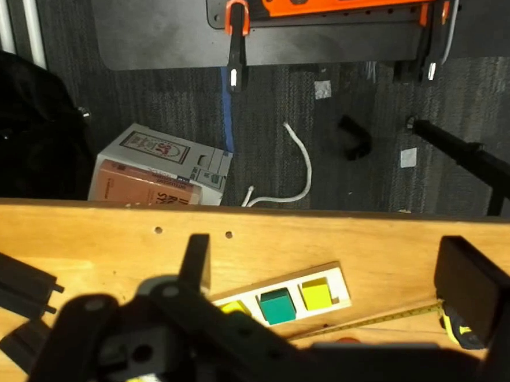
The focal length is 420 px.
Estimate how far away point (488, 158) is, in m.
0.86
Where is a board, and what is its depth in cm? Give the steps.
Pixel: (336, 279)
Endpoints: (276, 279), (288, 322)
Apparent size = √((288 - 276)² + (322 - 279)²) = 45 px
True size ≈ 5.2 cm
Depth = focal length · true size / apparent size = 420 · 5.2 / 45 = 48.5 cm
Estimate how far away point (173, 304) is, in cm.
10.9
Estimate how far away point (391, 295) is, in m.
0.49
